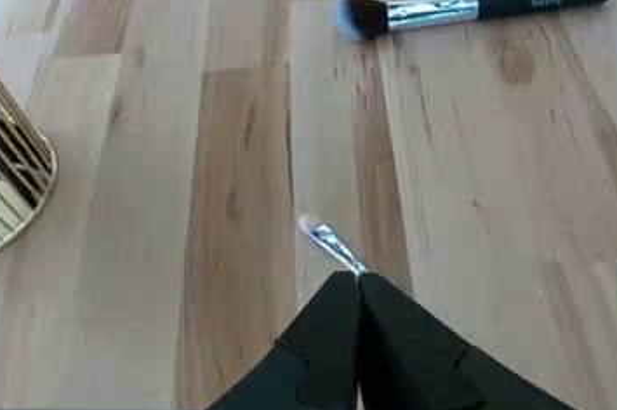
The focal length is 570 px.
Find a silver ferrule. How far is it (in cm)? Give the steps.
Pixel: (435, 11)
Opposite edges: (389, 17), (478, 6)
Apparent size = sqrt((478 - 389)**2 + (17 - 6)**2) = 90 px
Physical size ~ 4.5 cm
Depth = focal length * physical size / apparent size = 570 * 4.5 / 90 = 28.5 cm
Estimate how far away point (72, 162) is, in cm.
25.3
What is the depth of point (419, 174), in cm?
23.7
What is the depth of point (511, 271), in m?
0.21
